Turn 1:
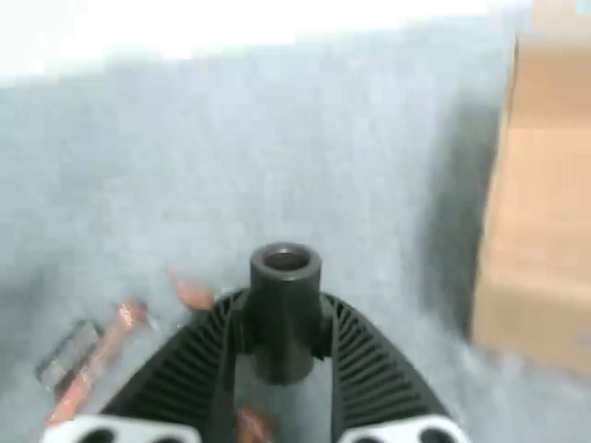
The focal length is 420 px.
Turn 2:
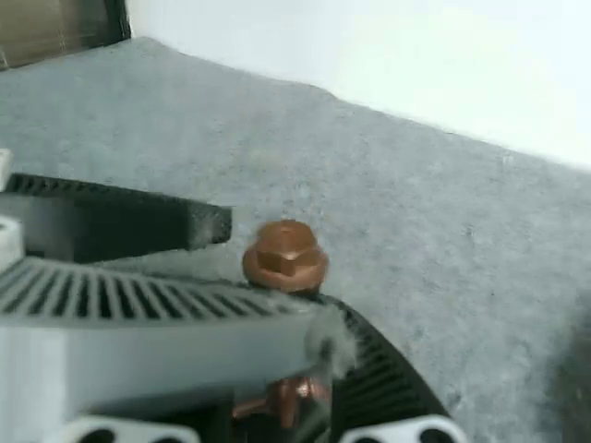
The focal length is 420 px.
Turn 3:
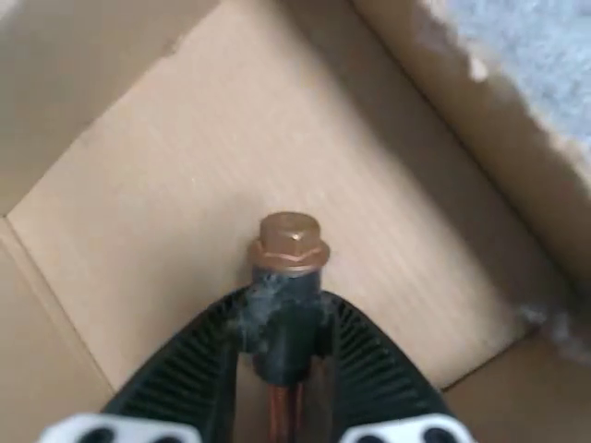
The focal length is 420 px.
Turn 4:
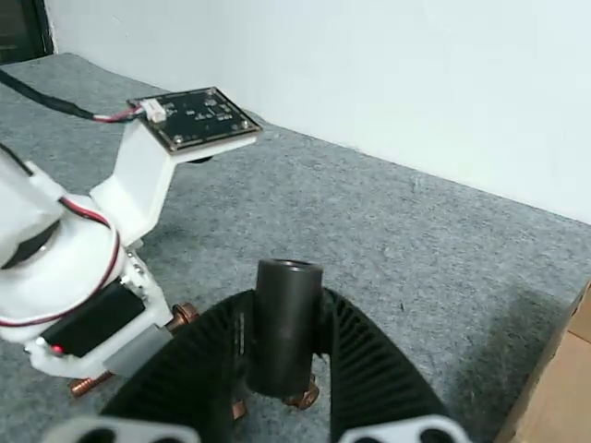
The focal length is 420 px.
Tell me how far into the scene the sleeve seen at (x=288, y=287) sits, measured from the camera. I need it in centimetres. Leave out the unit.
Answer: 11.7
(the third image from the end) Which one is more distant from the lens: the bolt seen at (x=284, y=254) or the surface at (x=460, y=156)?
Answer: surface at (x=460, y=156)
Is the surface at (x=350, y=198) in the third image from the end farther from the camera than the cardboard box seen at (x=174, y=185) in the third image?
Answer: Yes
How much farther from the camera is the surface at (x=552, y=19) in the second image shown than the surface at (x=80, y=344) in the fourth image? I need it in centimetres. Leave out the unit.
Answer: 19.2
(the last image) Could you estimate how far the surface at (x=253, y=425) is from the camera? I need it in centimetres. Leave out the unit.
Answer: 20.7
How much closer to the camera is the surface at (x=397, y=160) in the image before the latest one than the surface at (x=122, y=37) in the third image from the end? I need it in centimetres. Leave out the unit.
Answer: 47.9
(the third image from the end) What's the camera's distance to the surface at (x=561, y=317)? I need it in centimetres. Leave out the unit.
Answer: 24.9
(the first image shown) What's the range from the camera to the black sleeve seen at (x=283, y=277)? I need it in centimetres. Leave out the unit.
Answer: 10.0
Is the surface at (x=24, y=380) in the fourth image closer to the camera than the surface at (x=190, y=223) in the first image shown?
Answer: Yes
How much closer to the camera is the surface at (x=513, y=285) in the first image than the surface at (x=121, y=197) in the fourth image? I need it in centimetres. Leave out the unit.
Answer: 3.4
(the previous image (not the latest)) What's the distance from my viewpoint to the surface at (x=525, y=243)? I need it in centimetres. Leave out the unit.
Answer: 12.9
